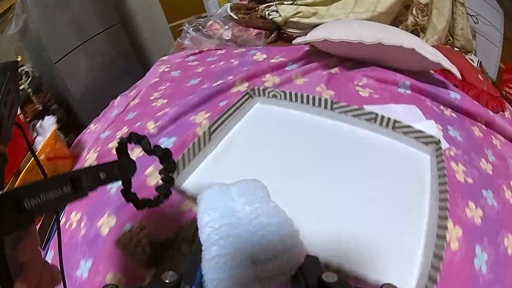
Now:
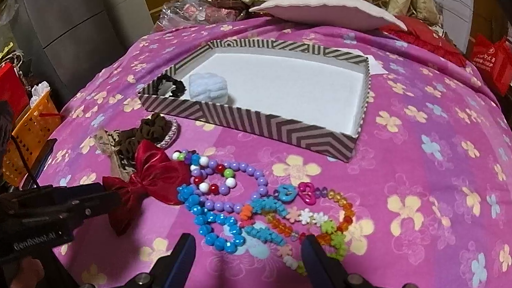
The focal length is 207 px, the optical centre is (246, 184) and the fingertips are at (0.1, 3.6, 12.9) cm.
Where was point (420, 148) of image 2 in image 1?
[471, 264]
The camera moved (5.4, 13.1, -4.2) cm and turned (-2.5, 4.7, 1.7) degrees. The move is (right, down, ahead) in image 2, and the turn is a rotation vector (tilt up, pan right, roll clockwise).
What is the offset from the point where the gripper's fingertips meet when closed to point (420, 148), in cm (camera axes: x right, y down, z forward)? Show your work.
Match in image 1: (471, 264)
Lens distortion: too large to triangulate
Depth ≈ 18.8 cm
Right of the camera ≈ 21.7 cm
Down from the camera ≈ -4.5 cm
Offset = (right, down, depth) − fingertips = (21.7, -4.5, 18.8) − (0.1, 3.6, 12.9) = (21.6, -8.1, 5.9) cm
Between the fingers? no
